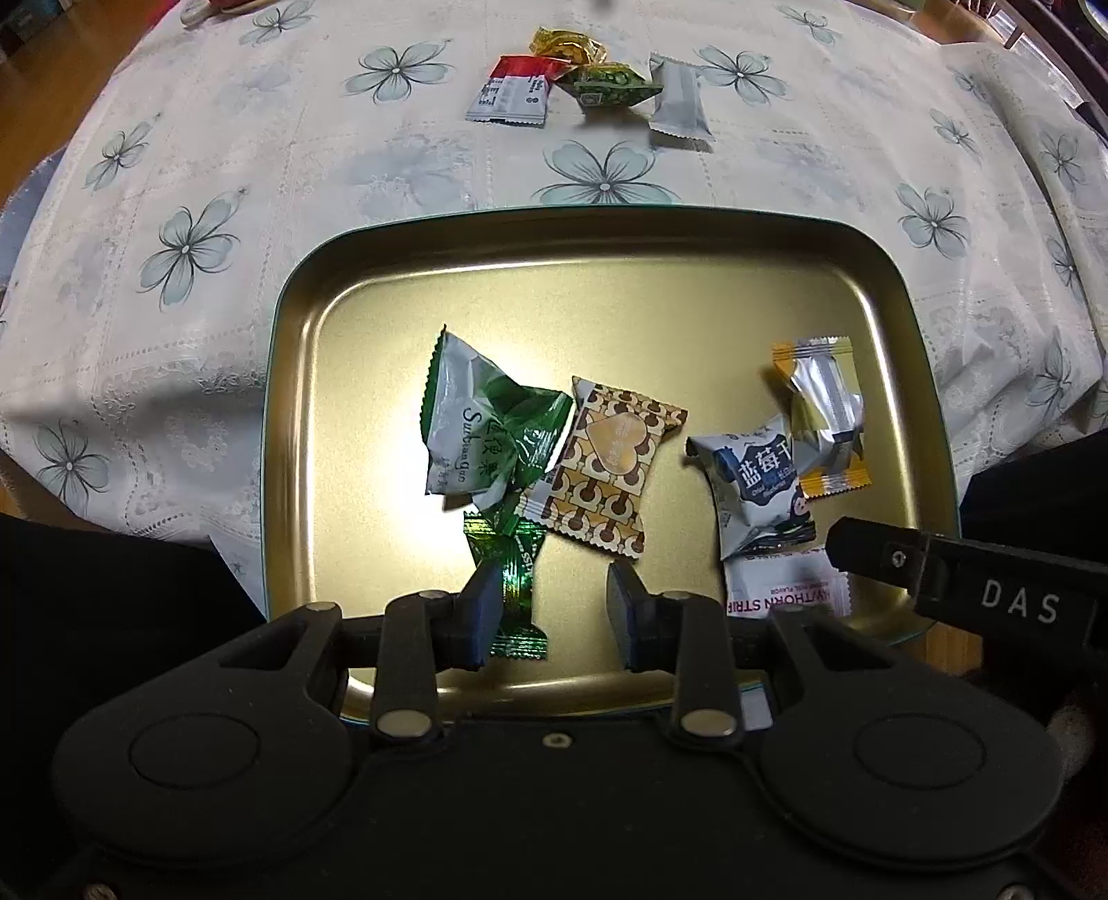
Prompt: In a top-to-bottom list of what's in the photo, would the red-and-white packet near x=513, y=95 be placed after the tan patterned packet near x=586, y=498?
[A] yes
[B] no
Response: [B] no

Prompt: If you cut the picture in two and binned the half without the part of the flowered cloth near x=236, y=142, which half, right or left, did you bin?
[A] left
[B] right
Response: [B] right

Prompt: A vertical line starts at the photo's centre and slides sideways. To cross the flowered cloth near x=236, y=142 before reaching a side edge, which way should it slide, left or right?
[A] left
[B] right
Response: [A] left

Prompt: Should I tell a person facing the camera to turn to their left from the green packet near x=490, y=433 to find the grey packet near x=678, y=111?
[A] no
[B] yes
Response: [B] yes

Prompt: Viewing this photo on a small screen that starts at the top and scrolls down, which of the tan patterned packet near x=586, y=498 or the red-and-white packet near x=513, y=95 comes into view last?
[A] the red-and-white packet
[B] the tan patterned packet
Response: [B] the tan patterned packet

